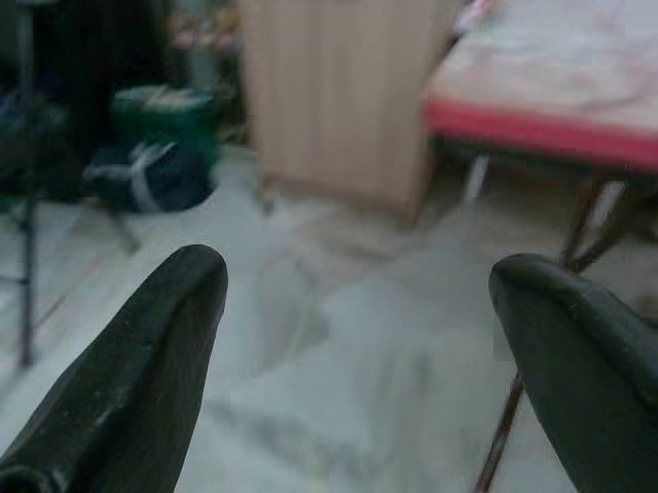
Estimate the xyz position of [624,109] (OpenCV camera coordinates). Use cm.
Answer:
(18.9, -8.4, 26.8)

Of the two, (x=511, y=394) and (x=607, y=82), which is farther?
(x=511, y=394)

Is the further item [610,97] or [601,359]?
[610,97]

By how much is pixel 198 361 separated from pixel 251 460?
828 mm

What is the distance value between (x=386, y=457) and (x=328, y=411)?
145mm

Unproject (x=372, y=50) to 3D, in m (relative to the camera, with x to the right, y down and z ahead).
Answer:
(0.103, -0.476, 1.049)

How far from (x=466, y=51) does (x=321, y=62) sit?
2.679 ft

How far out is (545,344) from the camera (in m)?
0.080

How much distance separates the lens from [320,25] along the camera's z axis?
41.73 inches

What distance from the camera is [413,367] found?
0.948 m

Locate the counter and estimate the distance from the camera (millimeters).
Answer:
[554,82], 312 millimeters

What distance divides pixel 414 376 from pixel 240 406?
1.262 feet

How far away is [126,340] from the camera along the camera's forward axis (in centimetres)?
6.4

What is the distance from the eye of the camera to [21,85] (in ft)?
2.712

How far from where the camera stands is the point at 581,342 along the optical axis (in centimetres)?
6.9

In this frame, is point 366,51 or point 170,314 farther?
point 366,51

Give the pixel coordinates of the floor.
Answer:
(340,340)

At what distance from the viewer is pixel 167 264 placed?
0.290 feet

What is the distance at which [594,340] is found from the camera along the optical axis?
67 mm
